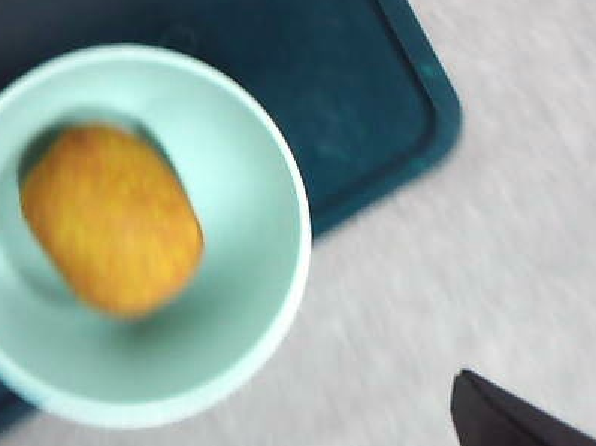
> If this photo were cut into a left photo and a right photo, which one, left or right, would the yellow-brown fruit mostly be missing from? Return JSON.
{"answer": "right"}
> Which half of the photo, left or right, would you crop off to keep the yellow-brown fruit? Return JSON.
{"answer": "right"}
